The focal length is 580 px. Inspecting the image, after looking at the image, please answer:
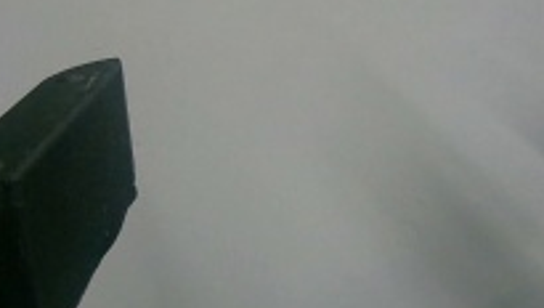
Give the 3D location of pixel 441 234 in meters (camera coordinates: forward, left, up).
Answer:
(0.147, -0.044, -0.021)

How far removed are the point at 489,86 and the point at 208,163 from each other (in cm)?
8.7

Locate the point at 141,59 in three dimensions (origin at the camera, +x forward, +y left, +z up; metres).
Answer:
(0.211, 0.047, 0.035)

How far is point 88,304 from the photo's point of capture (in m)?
0.176

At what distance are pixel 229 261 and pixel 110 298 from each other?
1.49 inches

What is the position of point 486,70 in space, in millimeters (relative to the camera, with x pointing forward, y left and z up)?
(161, -62, 24)

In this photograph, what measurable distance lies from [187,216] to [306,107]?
0.160 feet

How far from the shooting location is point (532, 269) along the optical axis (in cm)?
13.6

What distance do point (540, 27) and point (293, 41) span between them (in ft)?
0.252

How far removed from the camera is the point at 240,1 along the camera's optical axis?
207 mm

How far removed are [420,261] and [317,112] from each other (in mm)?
55

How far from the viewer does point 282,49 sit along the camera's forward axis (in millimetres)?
190

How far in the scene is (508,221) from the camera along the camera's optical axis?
0.142 meters

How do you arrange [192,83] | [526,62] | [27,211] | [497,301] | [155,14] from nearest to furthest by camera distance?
1. [27,211]
2. [497,301]
3. [526,62]
4. [192,83]
5. [155,14]

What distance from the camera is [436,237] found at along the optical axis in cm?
14.7

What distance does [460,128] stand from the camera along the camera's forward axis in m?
0.157

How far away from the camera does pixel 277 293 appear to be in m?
0.156

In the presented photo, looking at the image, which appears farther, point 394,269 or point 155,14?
point 155,14

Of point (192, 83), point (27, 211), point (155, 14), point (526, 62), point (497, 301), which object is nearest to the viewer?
point (27, 211)

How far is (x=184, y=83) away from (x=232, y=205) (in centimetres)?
5.1

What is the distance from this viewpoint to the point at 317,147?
17.1 cm

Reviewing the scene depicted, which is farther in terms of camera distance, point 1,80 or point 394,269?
point 1,80

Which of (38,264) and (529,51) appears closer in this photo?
(38,264)
